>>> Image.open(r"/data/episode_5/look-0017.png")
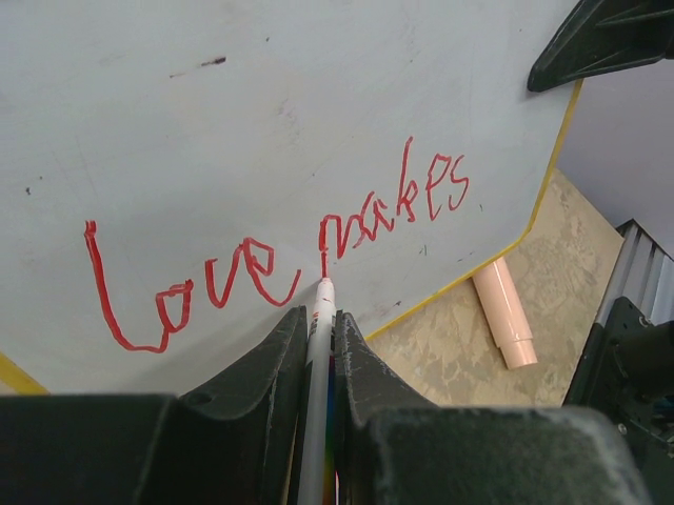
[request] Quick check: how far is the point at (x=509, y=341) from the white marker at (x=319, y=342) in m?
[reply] 0.270
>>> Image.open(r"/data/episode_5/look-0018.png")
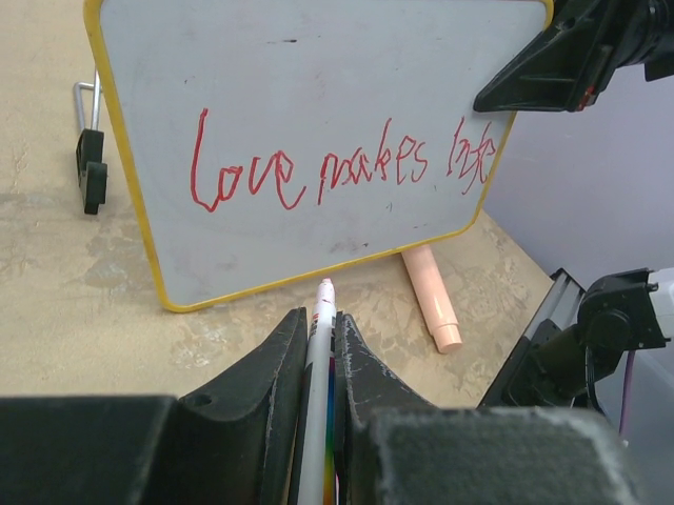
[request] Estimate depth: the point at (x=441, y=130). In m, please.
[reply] 0.315
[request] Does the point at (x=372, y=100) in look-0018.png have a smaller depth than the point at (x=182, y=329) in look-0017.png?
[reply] Nope
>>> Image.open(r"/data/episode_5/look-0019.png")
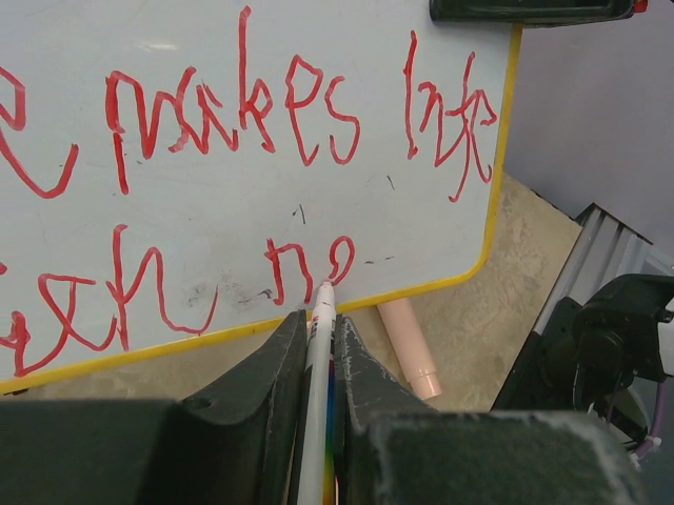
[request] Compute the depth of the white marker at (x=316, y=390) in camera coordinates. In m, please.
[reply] 0.109
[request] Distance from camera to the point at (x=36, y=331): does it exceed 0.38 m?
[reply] Nope
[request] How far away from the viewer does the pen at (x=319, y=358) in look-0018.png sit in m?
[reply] 0.117
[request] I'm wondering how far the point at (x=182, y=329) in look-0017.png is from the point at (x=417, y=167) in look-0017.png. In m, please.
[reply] 0.127
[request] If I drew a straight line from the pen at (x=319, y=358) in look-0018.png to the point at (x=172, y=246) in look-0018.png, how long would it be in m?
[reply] 0.181
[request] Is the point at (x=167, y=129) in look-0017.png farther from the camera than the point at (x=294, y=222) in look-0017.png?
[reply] Nope
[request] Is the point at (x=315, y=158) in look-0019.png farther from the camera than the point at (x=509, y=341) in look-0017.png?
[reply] Nope
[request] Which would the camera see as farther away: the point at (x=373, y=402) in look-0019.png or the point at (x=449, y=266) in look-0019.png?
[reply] point at (x=449, y=266) in look-0019.png
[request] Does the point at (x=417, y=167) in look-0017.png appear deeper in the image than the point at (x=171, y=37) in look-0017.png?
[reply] Yep
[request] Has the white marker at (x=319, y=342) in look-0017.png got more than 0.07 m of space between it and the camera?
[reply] Yep
